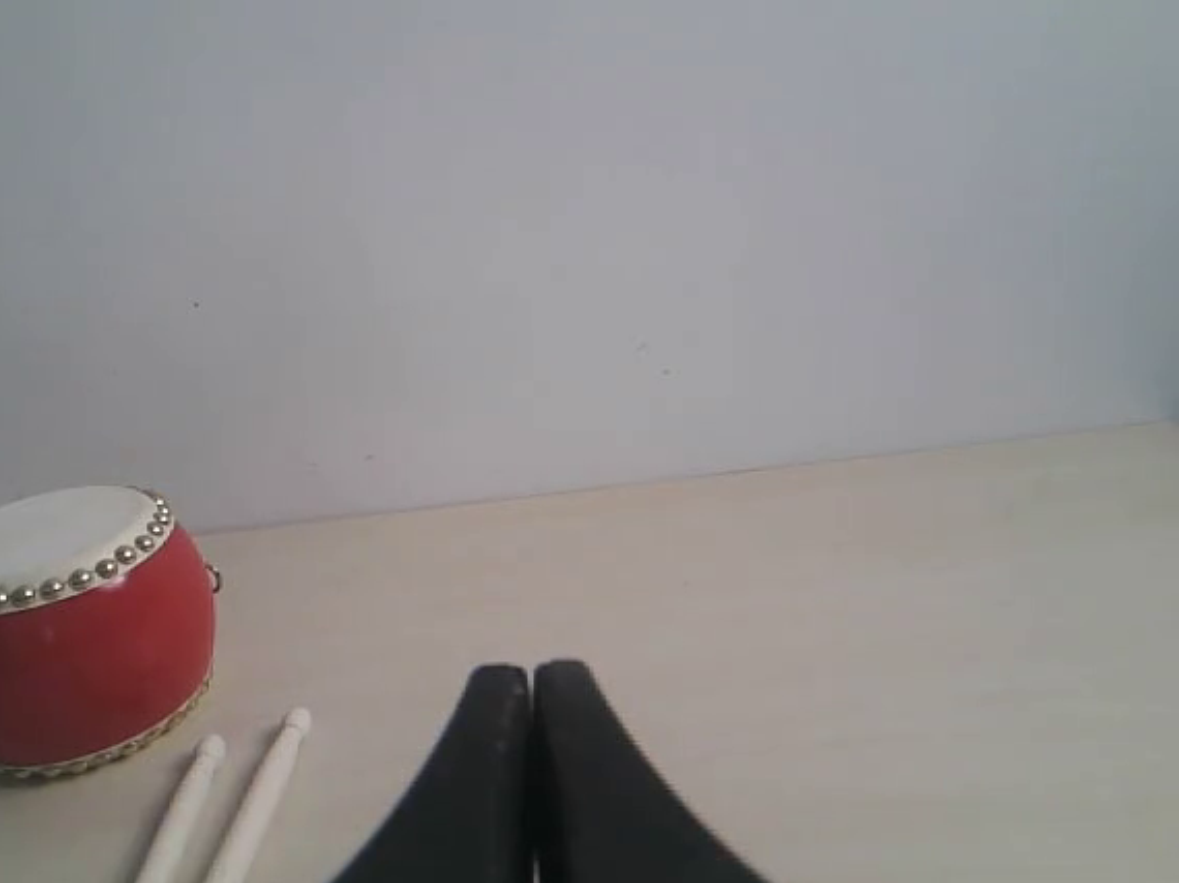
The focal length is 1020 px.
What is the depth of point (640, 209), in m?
0.630
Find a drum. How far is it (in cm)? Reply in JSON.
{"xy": [58, 615], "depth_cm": 45.7}
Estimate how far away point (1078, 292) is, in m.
0.659
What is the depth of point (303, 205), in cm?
62.6
